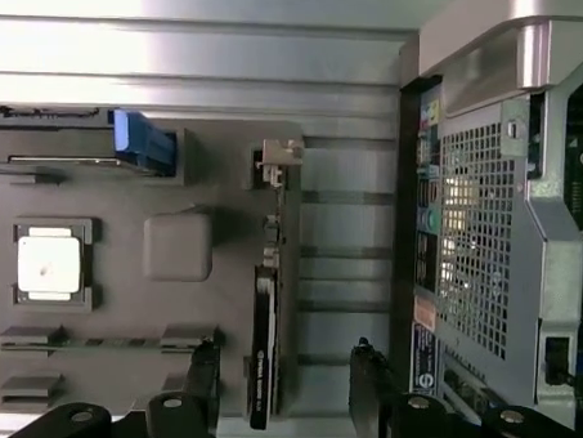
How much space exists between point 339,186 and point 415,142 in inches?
2.41

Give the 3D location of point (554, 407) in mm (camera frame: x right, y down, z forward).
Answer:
(107, 77, 214)

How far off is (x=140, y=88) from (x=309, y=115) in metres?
0.12

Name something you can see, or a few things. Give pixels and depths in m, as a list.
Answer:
- gpu (261,344): 0.292 m

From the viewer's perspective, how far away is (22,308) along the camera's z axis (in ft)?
1.11

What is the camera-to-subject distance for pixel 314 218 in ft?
1.22

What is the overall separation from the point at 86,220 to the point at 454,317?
24.3cm

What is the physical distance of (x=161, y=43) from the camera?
0.36 m

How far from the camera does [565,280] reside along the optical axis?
211mm

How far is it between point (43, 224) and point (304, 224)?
0.18 m

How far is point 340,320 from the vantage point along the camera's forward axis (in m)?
0.38

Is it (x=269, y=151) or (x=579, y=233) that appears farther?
(x=269, y=151)

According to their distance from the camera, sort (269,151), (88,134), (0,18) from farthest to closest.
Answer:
(0,18), (269,151), (88,134)

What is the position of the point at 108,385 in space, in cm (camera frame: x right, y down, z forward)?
(-13.1, 11.9, 35.7)

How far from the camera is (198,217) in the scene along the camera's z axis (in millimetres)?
222

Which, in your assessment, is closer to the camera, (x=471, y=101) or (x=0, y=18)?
(x=471, y=101)

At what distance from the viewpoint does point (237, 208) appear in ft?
1.18

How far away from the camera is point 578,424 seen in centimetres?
37.6
